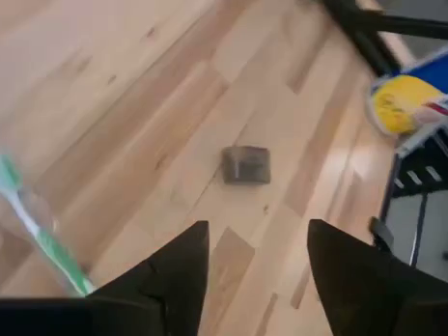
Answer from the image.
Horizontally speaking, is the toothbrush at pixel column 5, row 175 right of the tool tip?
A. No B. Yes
A.
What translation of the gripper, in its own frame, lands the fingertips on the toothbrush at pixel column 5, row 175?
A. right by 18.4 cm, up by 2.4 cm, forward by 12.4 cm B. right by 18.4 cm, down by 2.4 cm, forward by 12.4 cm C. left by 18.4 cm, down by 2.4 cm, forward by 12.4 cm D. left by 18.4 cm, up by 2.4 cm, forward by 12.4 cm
C.
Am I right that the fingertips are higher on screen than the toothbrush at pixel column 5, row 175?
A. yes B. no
B.
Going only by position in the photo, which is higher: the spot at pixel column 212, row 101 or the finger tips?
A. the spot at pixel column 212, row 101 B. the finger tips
A.
